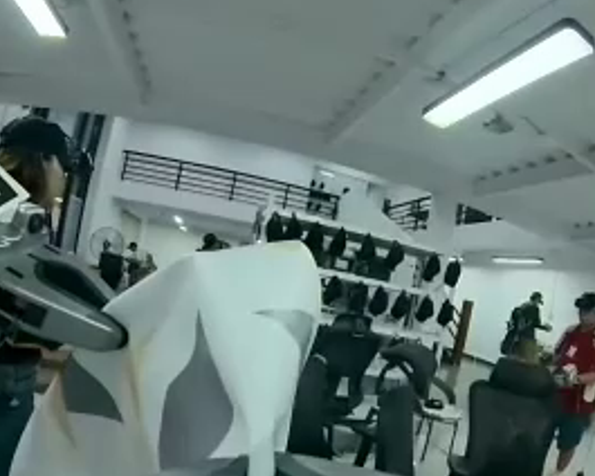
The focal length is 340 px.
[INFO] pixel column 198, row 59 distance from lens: 2.59 m
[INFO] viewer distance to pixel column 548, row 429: 1.41 m
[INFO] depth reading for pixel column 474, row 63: 1.92 m
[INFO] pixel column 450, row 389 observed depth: 3.01 m
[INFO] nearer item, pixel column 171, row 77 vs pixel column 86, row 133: pixel column 171, row 77
